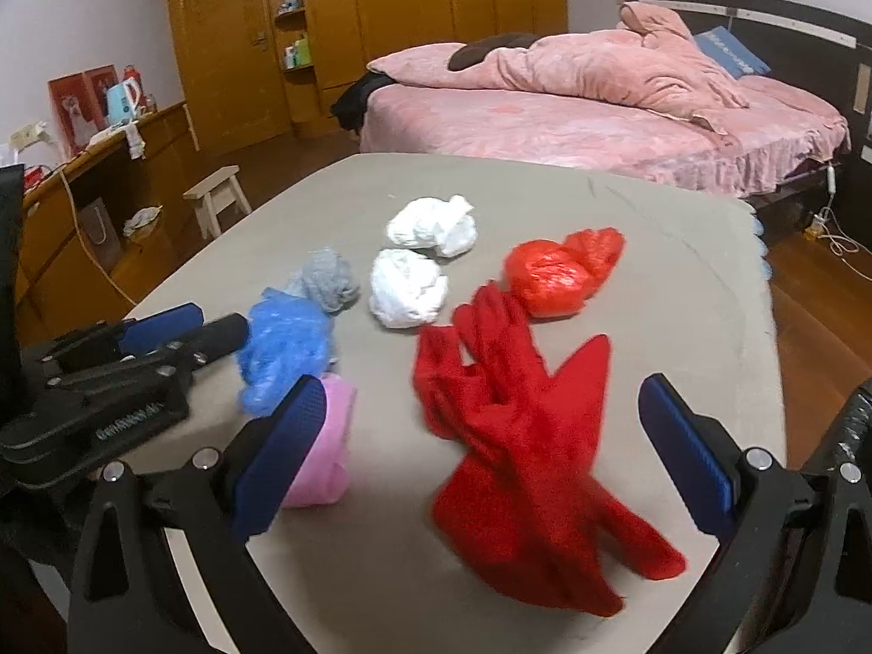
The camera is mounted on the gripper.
### Could you estimate how far the grey cloth located at x=324, y=280 is from the camera? Answer in cm.
24.3 centimetres

### Is the red plastic bag located at x=552, y=277's width under 9 centimetres? True or false?
true

### Compute the depth of the red plastic bag located at x=552, y=277 in camera coordinates. Answer in cm.
23.2 centimetres

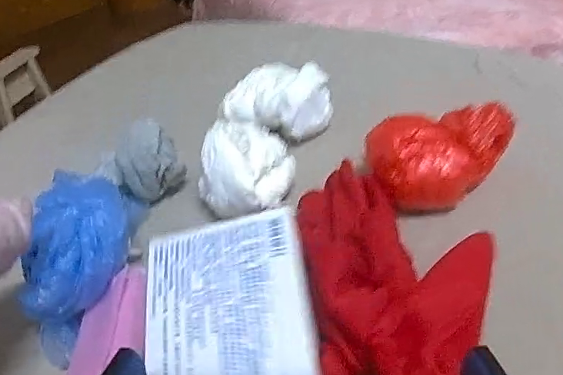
### Could you estimate how far the grey cloth located at x=147, y=165 is from the camera? Answer in cm.
24.9 centimetres

### Compute the depth of the red plastic bag located at x=428, y=165 in camera coordinates. Answer in cm.
22.5 centimetres

